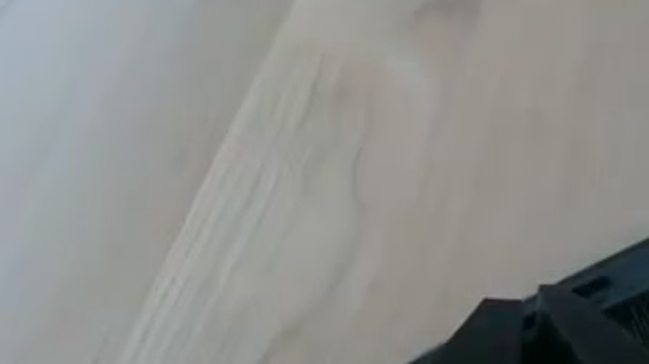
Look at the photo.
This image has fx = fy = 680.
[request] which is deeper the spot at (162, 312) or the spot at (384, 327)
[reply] the spot at (162, 312)
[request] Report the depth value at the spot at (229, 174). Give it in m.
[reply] 0.145 m
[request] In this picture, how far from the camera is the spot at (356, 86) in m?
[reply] 0.139 m
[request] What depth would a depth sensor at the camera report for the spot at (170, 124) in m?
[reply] 0.158 m
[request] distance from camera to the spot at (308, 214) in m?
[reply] 0.133 m
